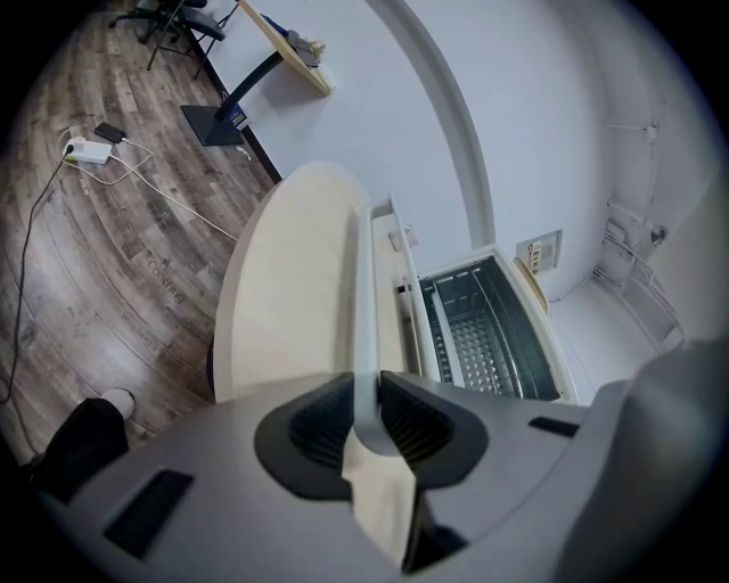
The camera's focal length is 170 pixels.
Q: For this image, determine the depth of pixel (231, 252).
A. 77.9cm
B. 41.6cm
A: A
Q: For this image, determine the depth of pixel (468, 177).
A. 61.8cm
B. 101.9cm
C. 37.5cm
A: B
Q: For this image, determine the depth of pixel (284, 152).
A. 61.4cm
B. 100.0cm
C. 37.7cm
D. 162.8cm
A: B
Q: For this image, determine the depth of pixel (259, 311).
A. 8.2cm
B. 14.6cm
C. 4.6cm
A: A
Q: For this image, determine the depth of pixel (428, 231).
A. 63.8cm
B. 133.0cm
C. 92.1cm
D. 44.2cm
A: B
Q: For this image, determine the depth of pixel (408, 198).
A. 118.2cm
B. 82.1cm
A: A
